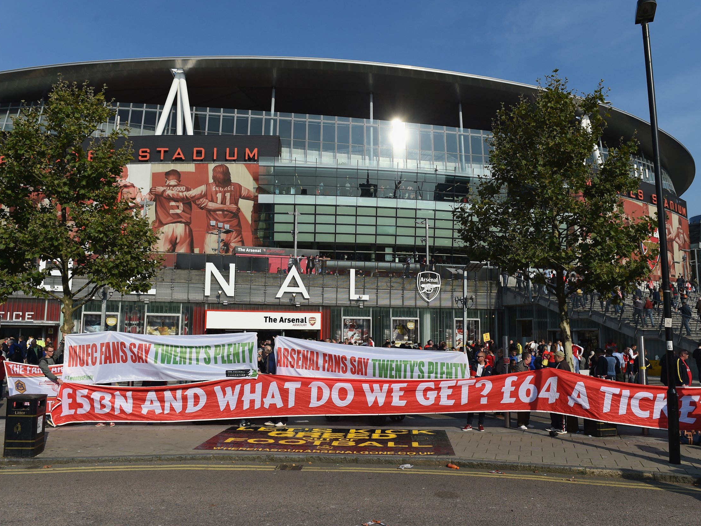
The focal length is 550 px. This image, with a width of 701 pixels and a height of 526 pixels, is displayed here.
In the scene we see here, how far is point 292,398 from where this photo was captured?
12.2 meters

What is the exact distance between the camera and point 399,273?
34.2m

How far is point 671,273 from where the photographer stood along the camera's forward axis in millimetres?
56998

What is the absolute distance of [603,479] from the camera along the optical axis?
8.75 meters

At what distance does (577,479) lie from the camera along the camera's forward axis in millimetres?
8699

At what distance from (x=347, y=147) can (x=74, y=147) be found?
3759 cm

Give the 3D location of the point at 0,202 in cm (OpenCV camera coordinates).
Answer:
(-925, -159, 1490)

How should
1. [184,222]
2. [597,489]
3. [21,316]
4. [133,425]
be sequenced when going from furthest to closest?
[184,222] → [21,316] → [133,425] → [597,489]

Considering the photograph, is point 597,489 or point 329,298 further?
point 329,298

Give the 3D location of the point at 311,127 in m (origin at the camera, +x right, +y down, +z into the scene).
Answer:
(-3.64, -12.83, 52.40)

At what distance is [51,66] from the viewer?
52.4 meters

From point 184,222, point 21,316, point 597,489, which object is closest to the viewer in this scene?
point 597,489

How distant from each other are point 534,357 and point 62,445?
12.6 meters

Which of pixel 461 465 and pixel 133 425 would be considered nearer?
pixel 461 465

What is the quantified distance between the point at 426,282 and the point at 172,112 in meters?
36.9

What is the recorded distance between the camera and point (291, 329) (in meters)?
32.2

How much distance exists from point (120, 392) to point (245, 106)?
172 ft

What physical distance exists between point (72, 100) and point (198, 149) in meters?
33.6

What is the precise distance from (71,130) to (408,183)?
37.6 meters

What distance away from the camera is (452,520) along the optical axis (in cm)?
651

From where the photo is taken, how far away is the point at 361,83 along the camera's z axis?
2126 inches

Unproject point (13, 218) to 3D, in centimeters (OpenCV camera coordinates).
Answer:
(-884, -116, 1479)

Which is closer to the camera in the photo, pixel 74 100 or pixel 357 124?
pixel 74 100
